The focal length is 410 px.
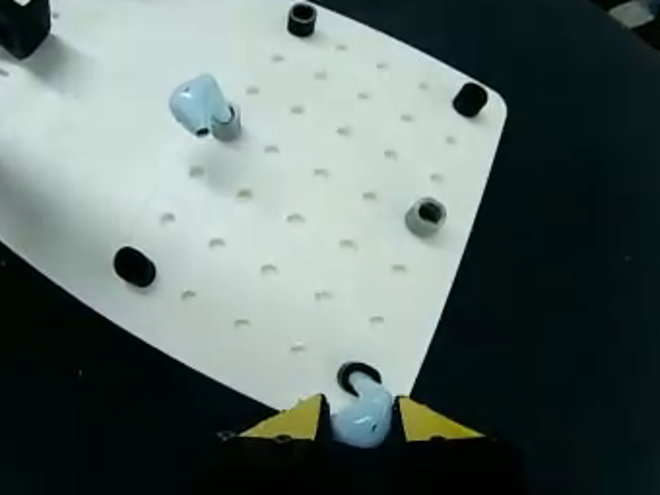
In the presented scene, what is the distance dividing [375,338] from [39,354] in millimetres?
125

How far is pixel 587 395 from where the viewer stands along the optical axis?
14.6cm

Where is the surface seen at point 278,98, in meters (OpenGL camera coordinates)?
(-0.021, 0.059, -0.153)

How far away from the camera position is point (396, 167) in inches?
5.98

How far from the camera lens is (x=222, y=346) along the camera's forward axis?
0.127 m

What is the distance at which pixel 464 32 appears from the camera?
7.48 inches

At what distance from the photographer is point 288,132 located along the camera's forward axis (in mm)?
149

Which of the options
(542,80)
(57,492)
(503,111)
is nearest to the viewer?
(57,492)

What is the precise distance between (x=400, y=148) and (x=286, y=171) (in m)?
0.046

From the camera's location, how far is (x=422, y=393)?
13.8 cm

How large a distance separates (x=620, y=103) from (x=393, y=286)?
0.201m

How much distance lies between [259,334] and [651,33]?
173.6 cm

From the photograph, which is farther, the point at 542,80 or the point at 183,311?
the point at 542,80

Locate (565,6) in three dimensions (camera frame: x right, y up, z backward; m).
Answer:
(0.165, 0.174, -0.220)

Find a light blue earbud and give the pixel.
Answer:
(360, 422)

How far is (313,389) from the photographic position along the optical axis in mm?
127

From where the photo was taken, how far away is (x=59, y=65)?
5.65 inches

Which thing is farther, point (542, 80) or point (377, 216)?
point (542, 80)
